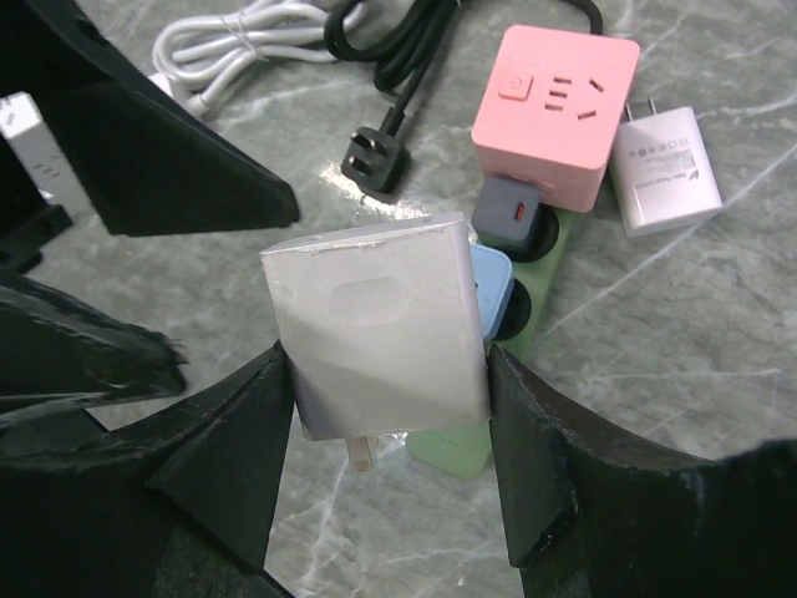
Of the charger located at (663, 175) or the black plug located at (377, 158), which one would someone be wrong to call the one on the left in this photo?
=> the charger
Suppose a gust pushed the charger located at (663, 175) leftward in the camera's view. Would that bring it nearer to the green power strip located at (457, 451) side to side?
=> yes
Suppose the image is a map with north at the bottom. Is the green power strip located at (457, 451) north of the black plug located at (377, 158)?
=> yes
